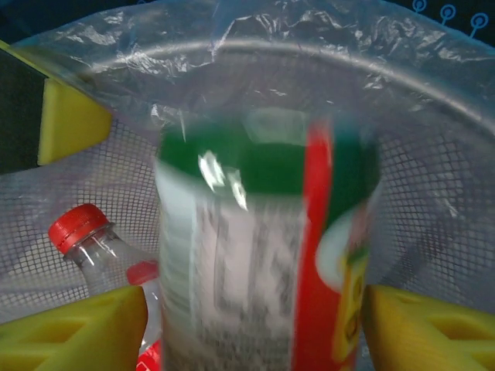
### displacement to the blurred green bottle at (263, 162), fingertip origin, gripper axes
0.002 m to the right / 0.046 m up / 0.002 m back

### displacement to the bin at (309, 50), fingertip origin, gripper axes
0.020 m to the right / 0.069 m up / 0.047 m forward

